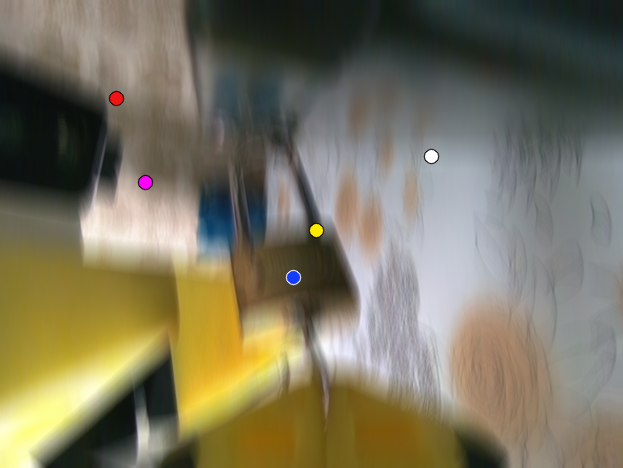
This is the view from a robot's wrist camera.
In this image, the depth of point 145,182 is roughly 63.7 cm.
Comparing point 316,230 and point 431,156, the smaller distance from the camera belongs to point 316,230.
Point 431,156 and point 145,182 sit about 56.9 cm from each other.
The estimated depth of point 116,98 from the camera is 59.2 cm.
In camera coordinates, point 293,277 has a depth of 10.2 cm.
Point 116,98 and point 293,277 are 59.9 cm apart.
